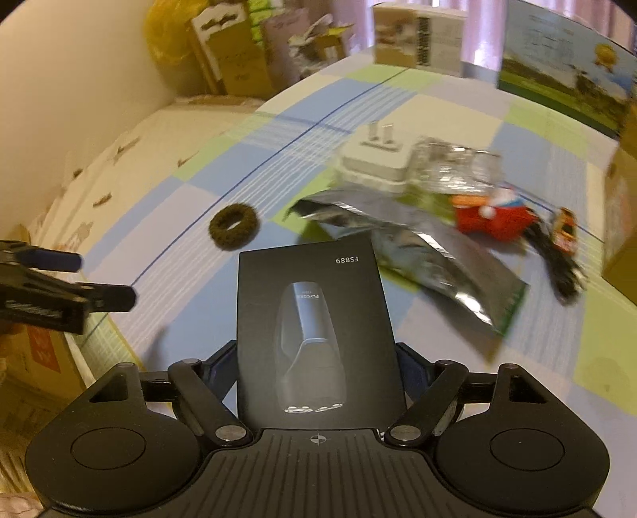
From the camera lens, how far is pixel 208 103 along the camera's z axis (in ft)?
3.672

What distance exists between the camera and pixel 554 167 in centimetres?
27.0

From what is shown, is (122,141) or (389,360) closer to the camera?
(389,360)

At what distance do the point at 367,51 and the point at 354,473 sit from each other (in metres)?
0.737

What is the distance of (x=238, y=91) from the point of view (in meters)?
1.050

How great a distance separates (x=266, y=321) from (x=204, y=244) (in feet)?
0.538

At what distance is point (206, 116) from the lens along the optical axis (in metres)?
1.044

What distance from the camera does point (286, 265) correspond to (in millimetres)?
143

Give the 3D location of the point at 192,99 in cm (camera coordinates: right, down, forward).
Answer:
(-59.8, -85.1, 116.3)

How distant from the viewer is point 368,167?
21.4 centimetres

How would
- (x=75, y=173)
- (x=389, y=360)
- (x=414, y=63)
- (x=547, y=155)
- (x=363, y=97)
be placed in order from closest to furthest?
(x=389, y=360) < (x=547, y=155) < (x=363, y=97) < (x=414, y=63) < (x=75, y=173)

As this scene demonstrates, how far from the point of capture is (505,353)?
171 mm

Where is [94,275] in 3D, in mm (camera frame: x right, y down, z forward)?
(-246, -2, 264)

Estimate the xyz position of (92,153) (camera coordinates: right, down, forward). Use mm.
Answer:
(-1133, -620, 1096)

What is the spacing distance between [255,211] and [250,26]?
1.028m

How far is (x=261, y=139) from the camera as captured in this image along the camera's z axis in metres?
0.357

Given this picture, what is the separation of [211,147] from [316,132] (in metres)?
0.146

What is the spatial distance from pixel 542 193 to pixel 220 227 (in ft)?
1.105

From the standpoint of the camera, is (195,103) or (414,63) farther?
(195,103)

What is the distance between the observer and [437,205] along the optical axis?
25.2 centimetres

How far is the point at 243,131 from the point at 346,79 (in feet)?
0.731

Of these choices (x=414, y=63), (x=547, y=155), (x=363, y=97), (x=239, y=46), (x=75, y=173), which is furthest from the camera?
(x=75, y=173)

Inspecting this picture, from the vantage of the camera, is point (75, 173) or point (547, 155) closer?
point (547, 155)
